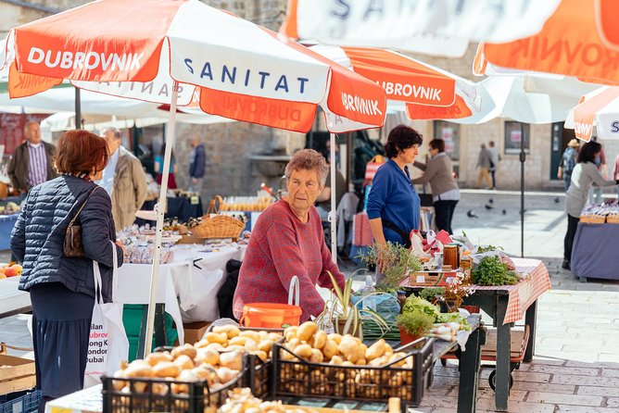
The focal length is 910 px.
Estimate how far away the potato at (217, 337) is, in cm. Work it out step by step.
Edges: (204, 337), (227, 338)
True size ≈ 9.5 cm
Size in pixels = √((227 - 204)² + (338 - 337)²) = 23 px
Distance = focal length · true size / size in pixels = 910 · 9.5 / 23 = 375.9 cm
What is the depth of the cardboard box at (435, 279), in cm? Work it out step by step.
Edges: (408, 277), (455, 276)
True size ≈ 30.6 cm
Size in pixels = √((455 - 408)² + (277 - 276)²) = 47 px
Distance = focal length · true size / size in pixels = 910 · 30.6 / 47 = 592.5 cm
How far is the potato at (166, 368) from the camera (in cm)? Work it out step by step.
Edges: (152, 369), (180, 370)
True size ≈ 9.8 cm
Size in pixels = √((180 - 152)² + (370 - 369)²) = 28 px
Distance = focal length · true size / size in pixels = 910 · 9.8 / 28 = 318.5 cm
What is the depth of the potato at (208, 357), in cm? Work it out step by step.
Edges: (194, 359), (219, 358)
True size ≈ 9.4 cm
Size in pixels = √((219 - 194)² + (359 - 358)²) = 25 px
Distance = focal length · true size / size in pixels = 910 · 9.4 / 25 = 342.2 cm
